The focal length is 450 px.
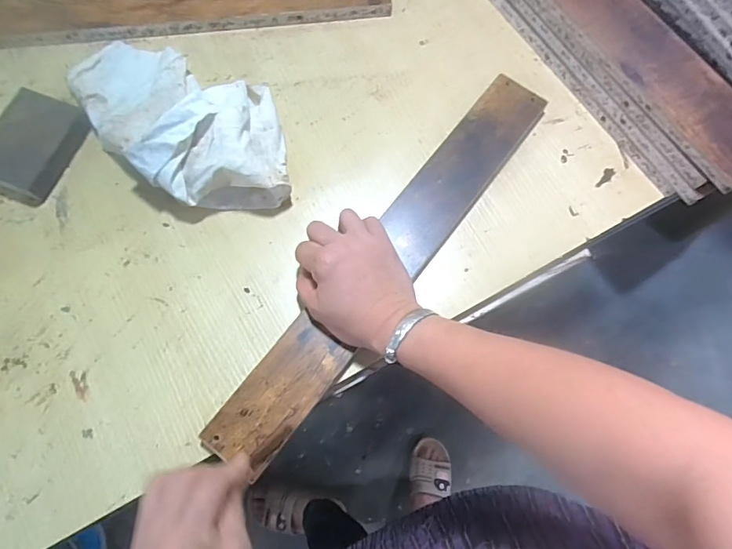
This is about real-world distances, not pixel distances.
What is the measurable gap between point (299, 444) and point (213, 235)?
0.924 meters

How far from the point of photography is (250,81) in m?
0.497

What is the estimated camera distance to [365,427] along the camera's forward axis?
1.220 meters

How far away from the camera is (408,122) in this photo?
0.486 meters

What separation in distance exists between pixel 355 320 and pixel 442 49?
1.125 ft

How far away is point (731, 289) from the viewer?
51.91 inches

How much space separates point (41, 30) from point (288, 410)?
0.492m

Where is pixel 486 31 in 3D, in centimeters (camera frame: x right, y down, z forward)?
(13.8, -28.0, 52.2)

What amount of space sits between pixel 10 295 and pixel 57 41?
28.8 cm

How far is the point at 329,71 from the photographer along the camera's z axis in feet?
1.655

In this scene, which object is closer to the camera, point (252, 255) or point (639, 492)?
point (639, 492)

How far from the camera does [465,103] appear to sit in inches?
19.39

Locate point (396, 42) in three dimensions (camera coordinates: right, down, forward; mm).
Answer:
(35, -263, 514)

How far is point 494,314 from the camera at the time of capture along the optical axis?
1343mm

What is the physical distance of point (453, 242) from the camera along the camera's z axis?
1.464ft

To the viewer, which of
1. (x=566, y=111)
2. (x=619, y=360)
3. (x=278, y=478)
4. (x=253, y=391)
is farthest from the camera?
(x=619, y=360)

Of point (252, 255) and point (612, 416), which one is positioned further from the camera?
point (252, 255)

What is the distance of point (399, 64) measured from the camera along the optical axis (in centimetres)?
50.7

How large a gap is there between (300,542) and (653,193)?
111.1cm

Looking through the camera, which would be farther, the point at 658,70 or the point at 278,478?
the point at 278,478

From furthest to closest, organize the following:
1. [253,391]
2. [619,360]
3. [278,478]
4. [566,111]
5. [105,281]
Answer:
[619,360]
[278,478]
[566,111]
[105,281]
[253,391]

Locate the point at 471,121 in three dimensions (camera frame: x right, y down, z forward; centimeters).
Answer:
(10.9, -15.8, 46.7)

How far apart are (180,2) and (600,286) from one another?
4.179ft
